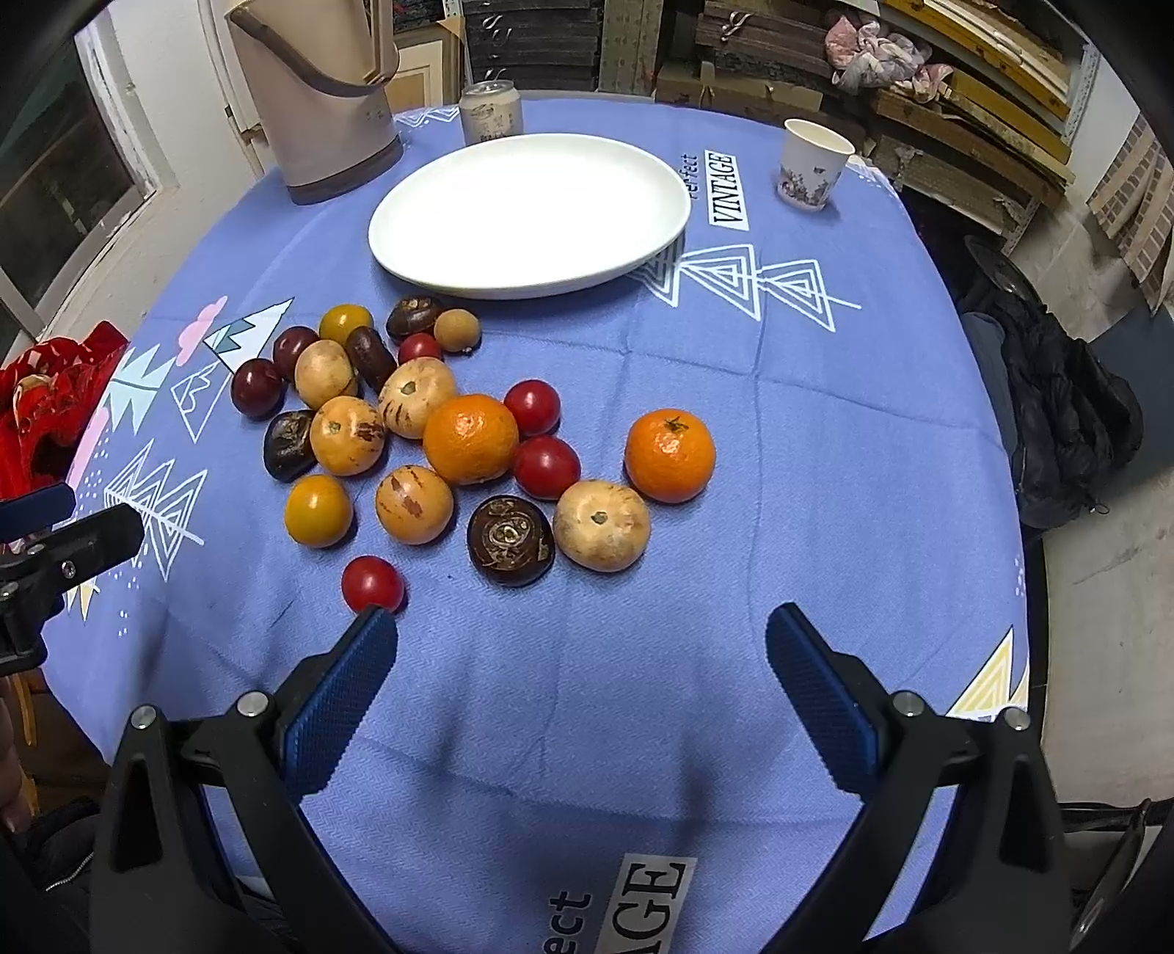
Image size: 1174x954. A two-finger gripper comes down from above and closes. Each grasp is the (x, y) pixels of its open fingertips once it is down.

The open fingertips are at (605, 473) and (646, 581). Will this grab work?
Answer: Yes

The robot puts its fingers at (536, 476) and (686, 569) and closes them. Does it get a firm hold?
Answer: Yes

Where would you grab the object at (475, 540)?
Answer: [[552, 481], [566, 597]]

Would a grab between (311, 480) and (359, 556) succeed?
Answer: Yes

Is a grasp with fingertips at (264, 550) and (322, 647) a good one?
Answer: No

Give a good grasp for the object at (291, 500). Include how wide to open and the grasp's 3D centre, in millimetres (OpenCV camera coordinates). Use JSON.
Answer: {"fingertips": [[301, 567], [357, 473]], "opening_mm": 61, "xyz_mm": [-137, 20, 219]}

